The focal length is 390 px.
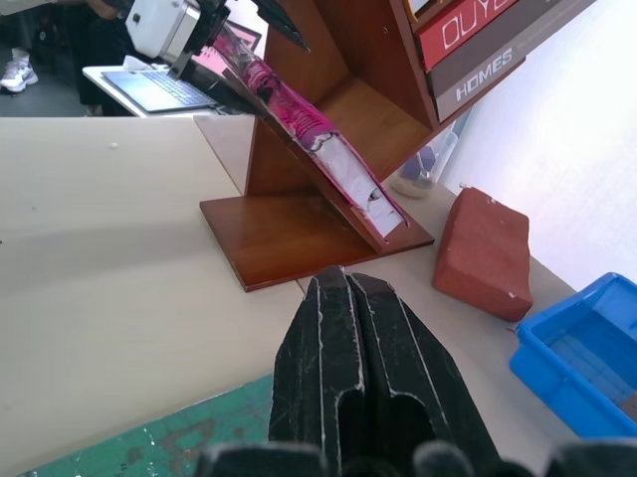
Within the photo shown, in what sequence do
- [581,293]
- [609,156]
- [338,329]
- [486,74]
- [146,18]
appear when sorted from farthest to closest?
[609,156] > [581,293] > [486,74] > [146,18] > [338,329]

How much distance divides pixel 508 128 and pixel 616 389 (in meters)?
0.60

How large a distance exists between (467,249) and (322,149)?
320 mm

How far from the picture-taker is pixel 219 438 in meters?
0.28

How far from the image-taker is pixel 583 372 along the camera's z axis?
1.513 ft

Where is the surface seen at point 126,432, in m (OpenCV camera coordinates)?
(-0.128, 0.133, 0.267)

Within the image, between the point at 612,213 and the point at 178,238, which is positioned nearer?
the point at 178,238

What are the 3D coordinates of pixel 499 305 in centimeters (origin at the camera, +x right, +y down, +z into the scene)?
(22.4, 8.1, 47.7)

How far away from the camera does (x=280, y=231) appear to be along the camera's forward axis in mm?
502

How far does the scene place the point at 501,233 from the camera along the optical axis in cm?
58.0

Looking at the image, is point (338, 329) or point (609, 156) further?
point (609, 156)

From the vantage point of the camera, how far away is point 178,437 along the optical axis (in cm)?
27.5

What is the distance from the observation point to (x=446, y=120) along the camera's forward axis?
0.41 metres

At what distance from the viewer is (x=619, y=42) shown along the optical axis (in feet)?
2.26

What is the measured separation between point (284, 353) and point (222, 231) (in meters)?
0.42

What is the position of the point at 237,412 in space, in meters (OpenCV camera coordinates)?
(-0.058, 0.132, 0.298)

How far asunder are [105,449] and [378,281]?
0.26 metres

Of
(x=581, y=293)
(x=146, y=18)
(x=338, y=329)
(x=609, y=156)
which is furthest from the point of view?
(x=609, y=156)

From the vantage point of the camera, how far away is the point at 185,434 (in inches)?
10.90

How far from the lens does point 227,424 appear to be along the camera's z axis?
0.29 metres

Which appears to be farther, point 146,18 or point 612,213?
point 612,213
